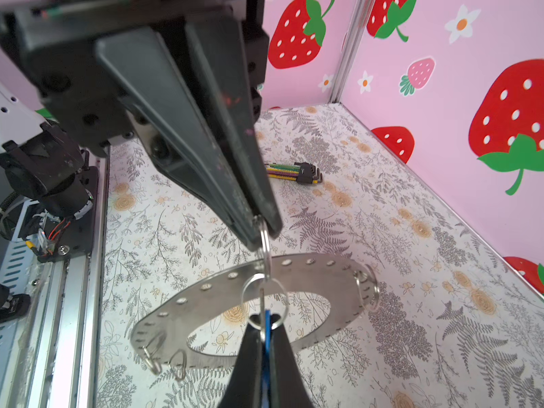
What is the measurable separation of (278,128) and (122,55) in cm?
61.8

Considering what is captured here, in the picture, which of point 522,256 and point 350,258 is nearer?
point 350,258

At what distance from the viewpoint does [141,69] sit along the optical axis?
75 mm

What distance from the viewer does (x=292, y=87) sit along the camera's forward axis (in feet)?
2.525

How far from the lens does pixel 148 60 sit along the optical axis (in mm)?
76

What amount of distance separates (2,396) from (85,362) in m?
0.079

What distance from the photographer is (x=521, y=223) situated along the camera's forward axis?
0.465 m

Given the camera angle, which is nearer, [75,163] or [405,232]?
[75,163]

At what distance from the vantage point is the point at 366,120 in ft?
2.482

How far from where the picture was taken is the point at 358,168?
0.597 meters

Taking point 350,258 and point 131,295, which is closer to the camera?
point 131,295

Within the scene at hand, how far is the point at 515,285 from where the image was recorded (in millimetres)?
442

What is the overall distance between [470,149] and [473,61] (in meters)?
0.169

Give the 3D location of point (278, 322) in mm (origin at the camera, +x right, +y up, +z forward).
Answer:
(2, -42, 88)

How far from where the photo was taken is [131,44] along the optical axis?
0.075m

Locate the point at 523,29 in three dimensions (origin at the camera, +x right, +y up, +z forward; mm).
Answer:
(443, 289, 409)

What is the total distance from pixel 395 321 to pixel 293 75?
2.251 ft
